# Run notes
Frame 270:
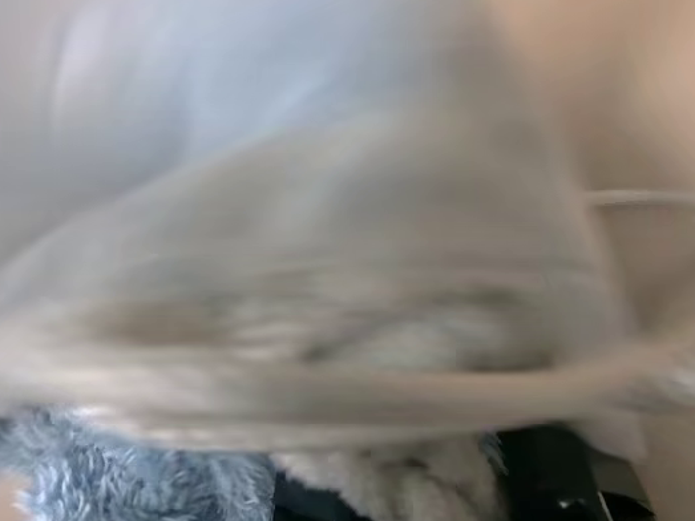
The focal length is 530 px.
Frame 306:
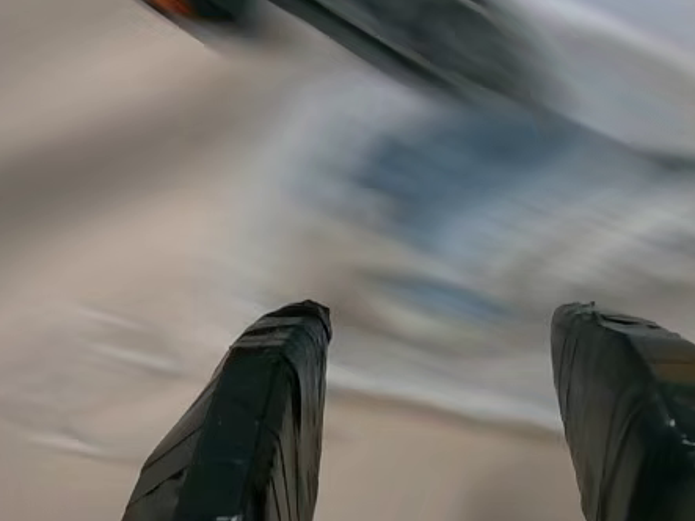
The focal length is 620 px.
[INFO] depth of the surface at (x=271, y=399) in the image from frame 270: 7cm.
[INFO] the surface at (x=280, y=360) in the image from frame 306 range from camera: 7cm.
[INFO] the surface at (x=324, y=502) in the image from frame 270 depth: 6cm.
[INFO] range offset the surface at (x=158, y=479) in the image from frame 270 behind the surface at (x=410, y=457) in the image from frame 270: 2cm.
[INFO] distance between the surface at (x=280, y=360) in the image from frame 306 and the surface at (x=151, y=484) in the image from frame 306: 2cm.
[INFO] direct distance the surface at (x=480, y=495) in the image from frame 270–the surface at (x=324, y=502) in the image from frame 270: 2cm.
